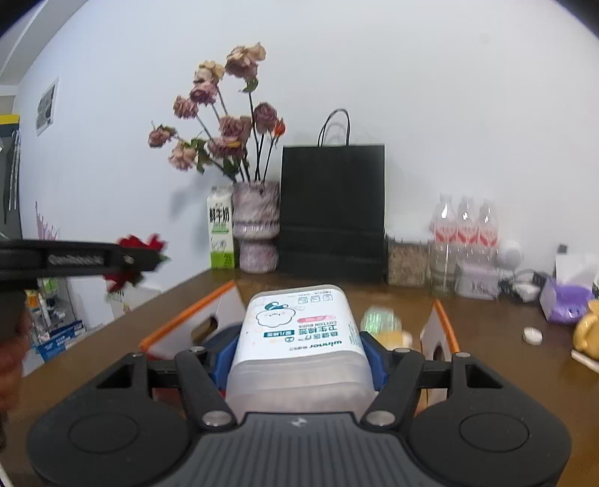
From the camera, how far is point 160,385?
8.2 cm

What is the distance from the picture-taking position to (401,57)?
541mm

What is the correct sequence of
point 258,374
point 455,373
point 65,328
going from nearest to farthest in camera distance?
point 455,373 < point 258,374 < point 65,328

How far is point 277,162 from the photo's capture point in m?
0.730

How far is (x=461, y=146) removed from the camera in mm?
573

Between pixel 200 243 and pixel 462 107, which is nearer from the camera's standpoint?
pixel 462 107

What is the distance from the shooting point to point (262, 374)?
0.309ft

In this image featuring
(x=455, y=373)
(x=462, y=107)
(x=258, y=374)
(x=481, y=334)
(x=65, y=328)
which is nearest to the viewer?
(x=455, y=373)

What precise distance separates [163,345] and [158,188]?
2.635ft

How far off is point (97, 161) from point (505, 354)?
5.055ft

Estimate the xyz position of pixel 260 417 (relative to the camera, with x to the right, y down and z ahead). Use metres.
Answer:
(-0.009, 0.033, 0.056)

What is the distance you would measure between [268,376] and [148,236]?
105.9 centimetres

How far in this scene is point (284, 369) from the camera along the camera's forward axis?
0.312ft

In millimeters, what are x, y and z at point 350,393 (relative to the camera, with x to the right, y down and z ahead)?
(17, 41, 87)

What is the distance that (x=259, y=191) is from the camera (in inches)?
25.84

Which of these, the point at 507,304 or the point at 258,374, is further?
the point at 507,304

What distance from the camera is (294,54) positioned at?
621 mm

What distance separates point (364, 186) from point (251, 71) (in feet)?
1.127

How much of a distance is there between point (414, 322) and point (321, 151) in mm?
430

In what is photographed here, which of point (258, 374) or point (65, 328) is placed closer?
point (258, 374)

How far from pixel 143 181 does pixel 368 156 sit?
825 millimetres

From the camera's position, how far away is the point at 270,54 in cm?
63.8

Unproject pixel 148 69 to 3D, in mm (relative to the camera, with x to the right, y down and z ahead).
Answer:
(-601, -795, 759)
